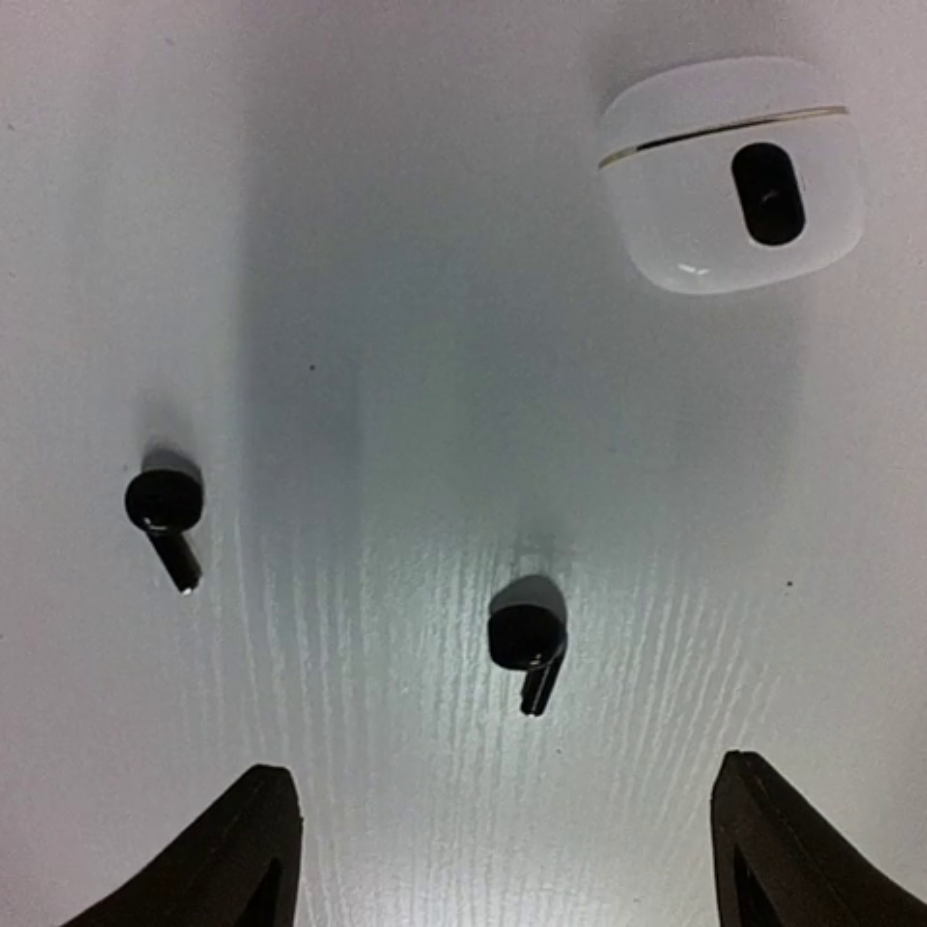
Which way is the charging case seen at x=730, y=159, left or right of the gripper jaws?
right
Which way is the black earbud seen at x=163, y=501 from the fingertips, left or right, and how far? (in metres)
left by 0.076 metres
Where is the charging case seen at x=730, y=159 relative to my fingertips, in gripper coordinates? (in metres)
right by 0.042 metres, then up by 0.090 metres, then forward by 0.059 metres
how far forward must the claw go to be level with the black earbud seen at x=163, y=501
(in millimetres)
~60 millimetres
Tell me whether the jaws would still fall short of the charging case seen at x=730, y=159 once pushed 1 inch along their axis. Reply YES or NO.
YES
